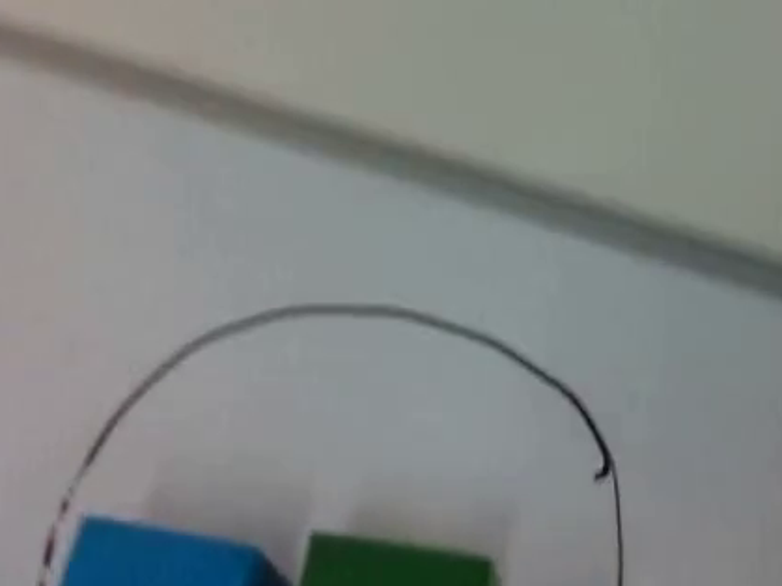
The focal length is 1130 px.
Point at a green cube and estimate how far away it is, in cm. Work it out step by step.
Position in the image: (340, 564)
Endpoints: (305, 562), (489, 562)
Span in pixels = 489 - 305 = 184 px
Physical span ≈ 5.0 cm
Distance from the camera = focal length * physical span / span in pixels = 1130 * 5.0 / 184 = 30.7 cm
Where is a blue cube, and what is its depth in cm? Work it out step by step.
Position in the image: (120, 555)
Endpoints: (71, 554), (262, 554)
Span in pixels = 262 - 71 = 191 px
Physical span ≈ 5.1 cm
Distance from the camera = focal length * physical span / span in pixels = 1130 * 5.1 / 191 = 30.2 cm
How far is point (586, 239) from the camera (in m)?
0.416
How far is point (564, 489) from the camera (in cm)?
37.1
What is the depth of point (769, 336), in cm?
39.7
